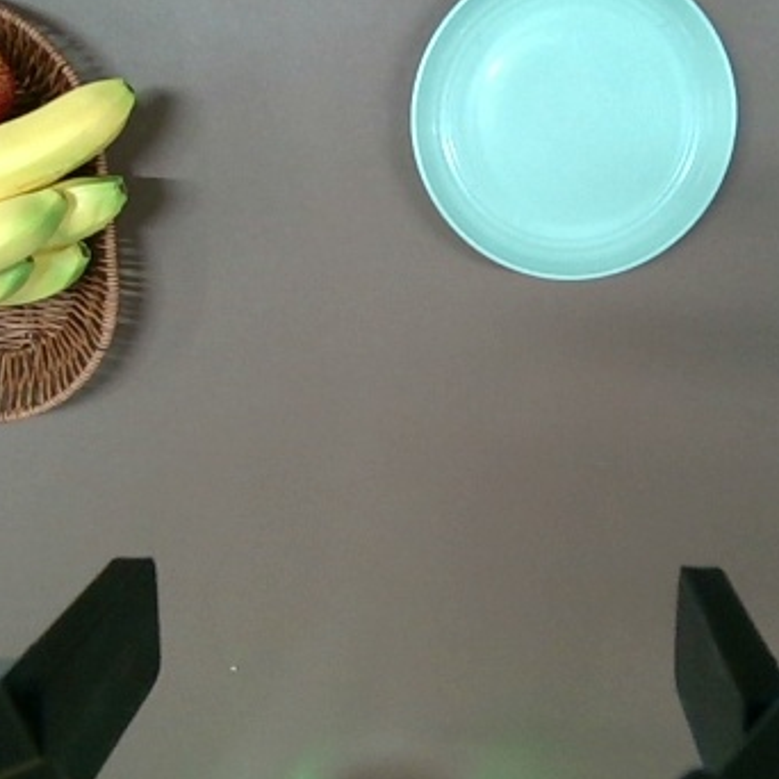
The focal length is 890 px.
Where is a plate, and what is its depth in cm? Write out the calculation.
Position in the image: (575, 115)
Edge pixels: (411, 117), (736, 117)
Size in pixels = 736 - 411 = 325 px
Real size ≈ 20.0 cm
Distance from the camera = focal length × real size / size in pixels = 890 × 20.0 / 325 = 54.8 cm
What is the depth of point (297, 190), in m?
0.581
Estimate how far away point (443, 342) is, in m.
0.603
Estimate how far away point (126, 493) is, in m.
0.638
